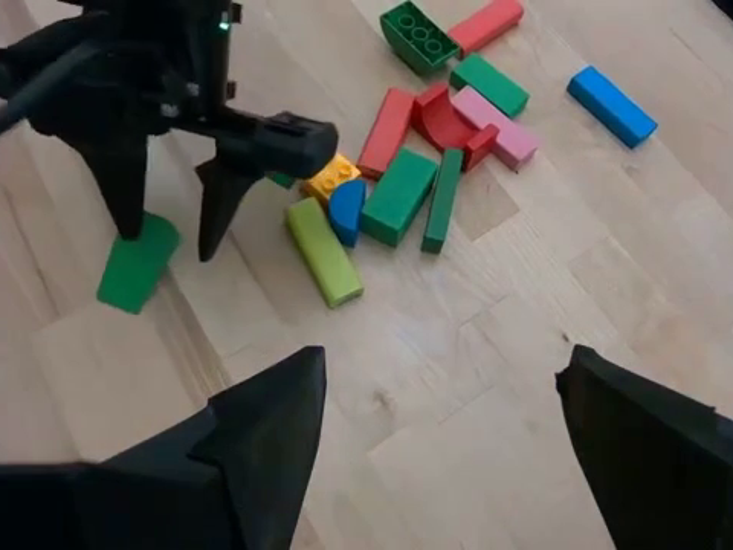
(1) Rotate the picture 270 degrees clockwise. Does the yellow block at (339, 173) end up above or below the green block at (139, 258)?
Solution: Above
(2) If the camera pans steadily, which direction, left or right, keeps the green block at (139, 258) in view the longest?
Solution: Left
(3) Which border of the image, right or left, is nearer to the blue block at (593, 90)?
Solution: Right
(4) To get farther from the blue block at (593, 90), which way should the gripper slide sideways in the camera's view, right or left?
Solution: Left
